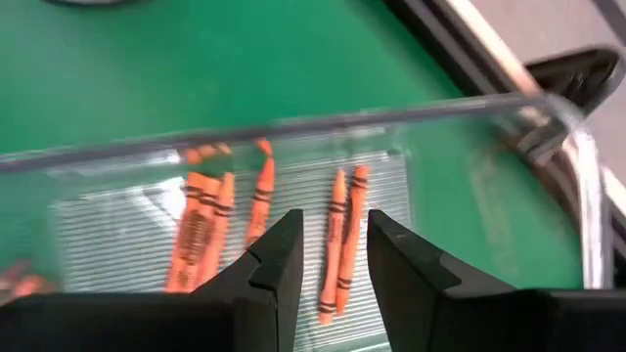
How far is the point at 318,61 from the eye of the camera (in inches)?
7.31

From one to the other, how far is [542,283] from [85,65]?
0.315m

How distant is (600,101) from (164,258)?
257mm

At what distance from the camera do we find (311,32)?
0.603 ft

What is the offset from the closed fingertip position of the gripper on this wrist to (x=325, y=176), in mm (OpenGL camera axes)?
(-2, 16, -80)

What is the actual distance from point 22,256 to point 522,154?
0.986ft

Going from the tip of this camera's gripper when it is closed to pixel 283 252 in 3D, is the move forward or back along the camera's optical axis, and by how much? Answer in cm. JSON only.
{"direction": "back", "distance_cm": 3.6}

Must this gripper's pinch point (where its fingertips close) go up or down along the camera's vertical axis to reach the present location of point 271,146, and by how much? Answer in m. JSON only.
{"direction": "up", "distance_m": 0.034}

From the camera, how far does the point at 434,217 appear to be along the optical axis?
0.203 meters

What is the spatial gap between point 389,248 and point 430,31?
0.490 feet

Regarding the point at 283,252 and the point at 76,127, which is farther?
the point at 76,127

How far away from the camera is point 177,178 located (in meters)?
0.180

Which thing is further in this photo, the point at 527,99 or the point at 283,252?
the point at 527,99

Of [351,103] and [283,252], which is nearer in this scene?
[283,252]

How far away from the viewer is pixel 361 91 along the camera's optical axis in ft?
0.624

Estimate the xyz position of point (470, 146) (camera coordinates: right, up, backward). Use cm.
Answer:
(10.3, 1.7, -20.2)

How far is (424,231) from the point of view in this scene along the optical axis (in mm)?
203

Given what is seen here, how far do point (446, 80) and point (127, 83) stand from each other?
0.186 metres

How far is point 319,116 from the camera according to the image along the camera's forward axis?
18.8 cm

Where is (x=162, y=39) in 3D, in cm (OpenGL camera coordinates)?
(-8.1, 7.3, -17.4)

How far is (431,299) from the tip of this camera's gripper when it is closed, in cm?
4.9

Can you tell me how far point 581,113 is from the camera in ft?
0.582

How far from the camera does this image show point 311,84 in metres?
0.186

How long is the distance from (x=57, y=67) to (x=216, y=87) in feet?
0.273

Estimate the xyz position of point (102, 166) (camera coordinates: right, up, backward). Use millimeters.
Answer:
(-115, 3, -174)
